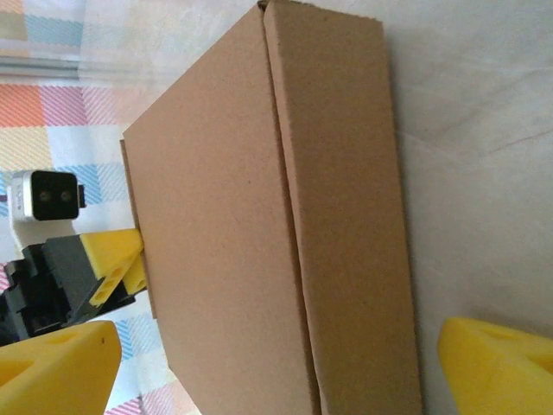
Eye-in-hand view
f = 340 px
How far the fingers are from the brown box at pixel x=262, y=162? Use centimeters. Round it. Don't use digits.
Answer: Five centimetres
